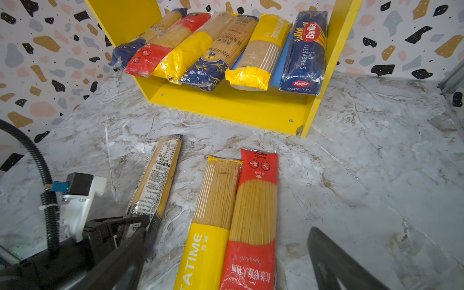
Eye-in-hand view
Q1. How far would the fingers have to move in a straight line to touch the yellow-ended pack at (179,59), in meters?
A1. 0.342

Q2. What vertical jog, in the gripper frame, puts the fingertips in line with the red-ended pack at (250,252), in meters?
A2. down by 0.180

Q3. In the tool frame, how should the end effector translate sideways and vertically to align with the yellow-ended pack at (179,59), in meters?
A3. left by 0.098 / up by 0.082

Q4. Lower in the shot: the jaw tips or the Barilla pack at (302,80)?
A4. the jaw tips

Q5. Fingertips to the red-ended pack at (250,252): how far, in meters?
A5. 0.210

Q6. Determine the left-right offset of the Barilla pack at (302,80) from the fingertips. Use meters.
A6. right by 0.124

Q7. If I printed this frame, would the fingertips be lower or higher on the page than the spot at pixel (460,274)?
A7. higher

